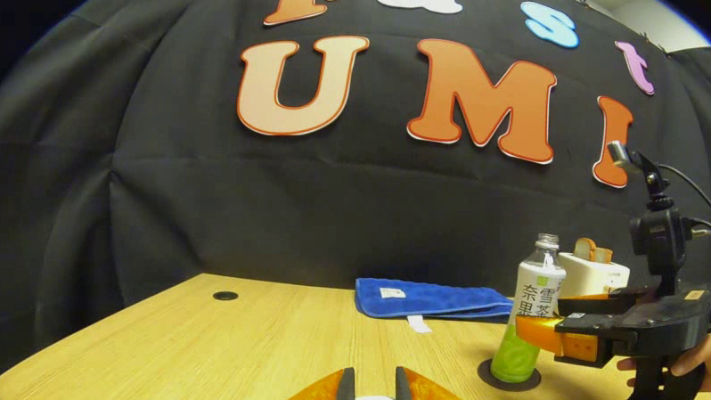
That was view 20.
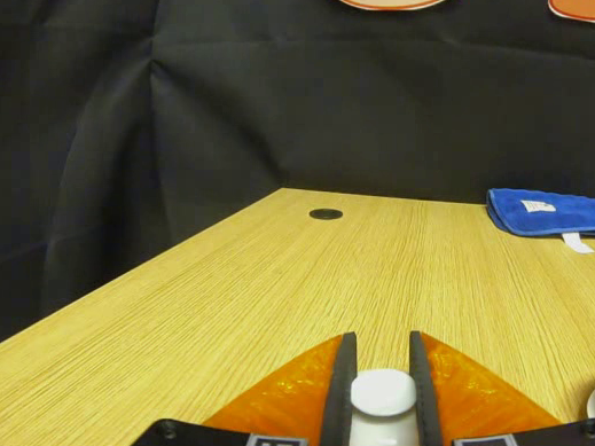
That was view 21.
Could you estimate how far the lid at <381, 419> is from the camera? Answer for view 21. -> 3.8 inches.
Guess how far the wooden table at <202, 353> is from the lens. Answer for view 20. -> 11.3 inches.
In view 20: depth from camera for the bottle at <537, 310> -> 9.7 inches.
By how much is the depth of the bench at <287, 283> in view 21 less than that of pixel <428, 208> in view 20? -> 10.0 inches.
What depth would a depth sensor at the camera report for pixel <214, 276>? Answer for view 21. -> 15.3 inches.
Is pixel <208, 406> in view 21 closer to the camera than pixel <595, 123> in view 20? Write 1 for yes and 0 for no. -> 1
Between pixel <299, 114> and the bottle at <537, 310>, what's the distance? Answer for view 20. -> 25.0 inches.
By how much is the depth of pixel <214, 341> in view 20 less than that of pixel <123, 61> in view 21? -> 9.3 inches.
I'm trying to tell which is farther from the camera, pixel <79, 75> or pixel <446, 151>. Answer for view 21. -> Pixel <446, 151>.
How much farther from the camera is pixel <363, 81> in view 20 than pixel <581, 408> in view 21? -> 18.4 inches.
